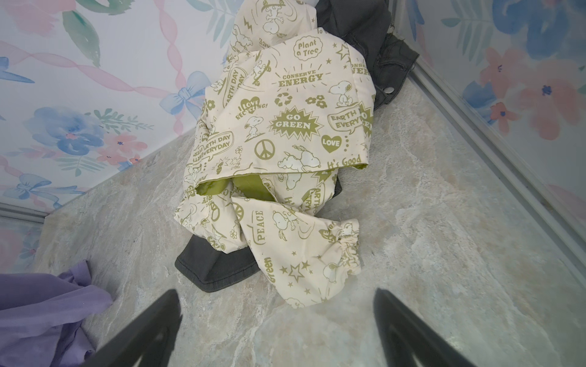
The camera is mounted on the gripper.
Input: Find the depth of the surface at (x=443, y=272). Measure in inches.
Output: 10.9in, roughly.
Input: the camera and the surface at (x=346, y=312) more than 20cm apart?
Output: Yes.
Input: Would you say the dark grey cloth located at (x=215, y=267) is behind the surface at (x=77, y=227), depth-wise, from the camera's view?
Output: No.
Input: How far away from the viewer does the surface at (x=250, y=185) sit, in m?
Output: 0.347m from the camera.
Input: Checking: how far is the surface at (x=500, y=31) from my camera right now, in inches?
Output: Its depth is about 11.3in.
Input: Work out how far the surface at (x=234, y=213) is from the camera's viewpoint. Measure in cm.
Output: It's roughly 33.9cm from the lens.
